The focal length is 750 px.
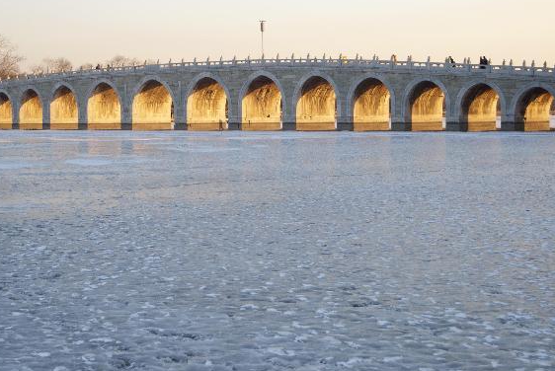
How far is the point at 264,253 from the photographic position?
783 cm

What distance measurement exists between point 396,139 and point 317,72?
21.4 m

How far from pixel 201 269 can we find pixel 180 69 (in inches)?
2372

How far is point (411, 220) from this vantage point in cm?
1007

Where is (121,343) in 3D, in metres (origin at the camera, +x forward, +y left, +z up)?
(4.75, 0.99, -1.01)

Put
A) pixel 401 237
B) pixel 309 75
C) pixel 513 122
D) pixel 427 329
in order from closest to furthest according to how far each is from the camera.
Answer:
pixel 427 329
pixel 401 237
pixel 513 122
pixel 309 75

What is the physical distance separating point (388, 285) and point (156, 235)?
138 inches

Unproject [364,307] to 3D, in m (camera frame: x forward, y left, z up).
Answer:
(5.67, -0.65, -0.91)

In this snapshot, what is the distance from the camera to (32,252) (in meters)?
7.82

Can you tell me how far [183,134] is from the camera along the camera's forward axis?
50208mm

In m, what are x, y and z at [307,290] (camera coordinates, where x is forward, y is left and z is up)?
(6.18, -0.24, -0.86)

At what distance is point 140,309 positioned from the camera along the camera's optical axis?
5575 millimetres

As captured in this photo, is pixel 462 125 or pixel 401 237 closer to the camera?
pixel 401 237

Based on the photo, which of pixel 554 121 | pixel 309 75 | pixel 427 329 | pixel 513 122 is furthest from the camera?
pixel 554 121

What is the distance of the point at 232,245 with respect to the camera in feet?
27.2

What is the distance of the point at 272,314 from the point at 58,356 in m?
1.61

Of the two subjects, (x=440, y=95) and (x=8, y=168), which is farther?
(x=440, y=95)

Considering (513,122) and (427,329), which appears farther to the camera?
(513,122)

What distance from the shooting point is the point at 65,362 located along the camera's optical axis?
173 inches

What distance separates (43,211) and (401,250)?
224 inches

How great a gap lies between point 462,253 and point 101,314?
13.0 ft

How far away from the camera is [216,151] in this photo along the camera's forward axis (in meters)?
28.3

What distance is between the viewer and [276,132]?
54.1 metres
